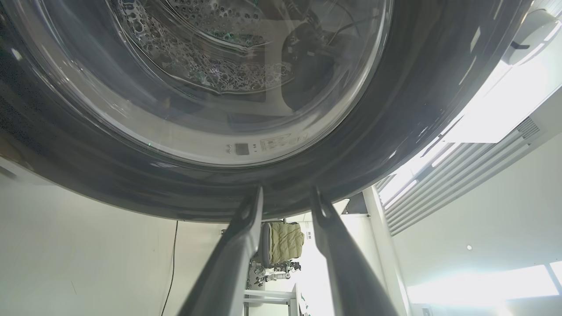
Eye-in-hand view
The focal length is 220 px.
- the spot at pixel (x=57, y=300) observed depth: 480 mm.
